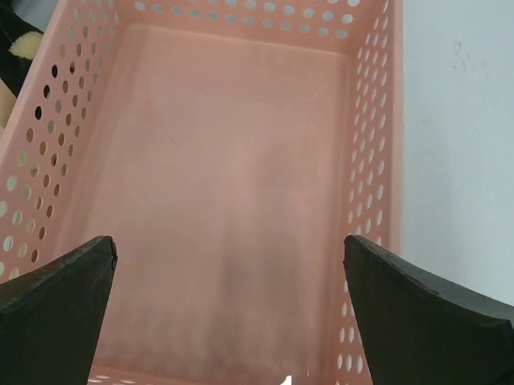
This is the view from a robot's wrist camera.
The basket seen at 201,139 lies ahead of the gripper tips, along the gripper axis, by 15 cm.
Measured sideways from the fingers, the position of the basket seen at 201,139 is 2 cm to the left.
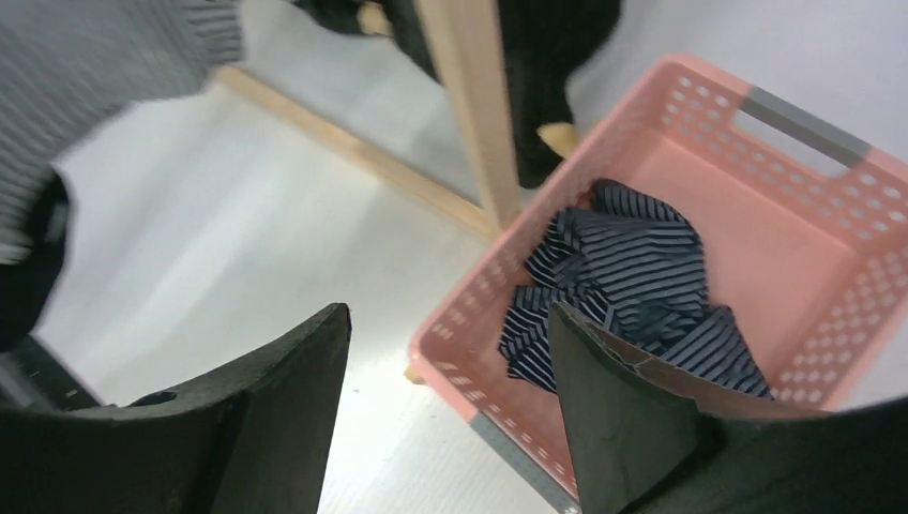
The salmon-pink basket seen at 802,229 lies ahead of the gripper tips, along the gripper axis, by 16 cm.
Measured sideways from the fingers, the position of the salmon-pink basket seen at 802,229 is 27 cm to the right.
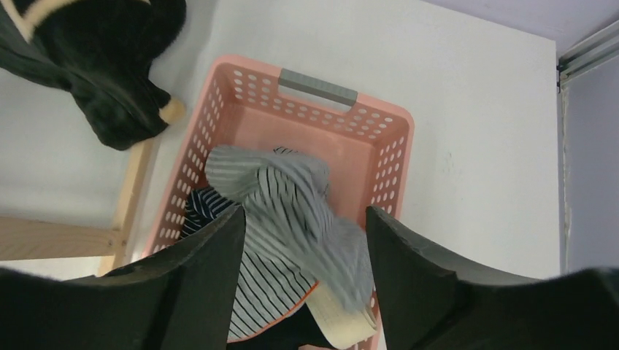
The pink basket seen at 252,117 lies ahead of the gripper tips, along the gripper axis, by 21 cm.
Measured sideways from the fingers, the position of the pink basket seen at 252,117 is 7 cm to the left.
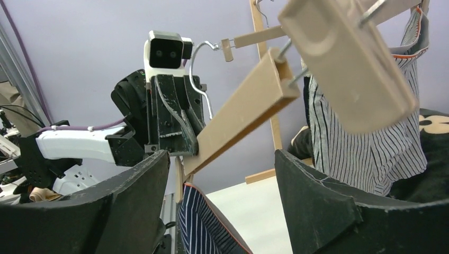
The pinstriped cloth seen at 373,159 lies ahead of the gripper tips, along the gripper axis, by 7 cm.
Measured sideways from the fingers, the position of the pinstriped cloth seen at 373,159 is 19 cm to the right.
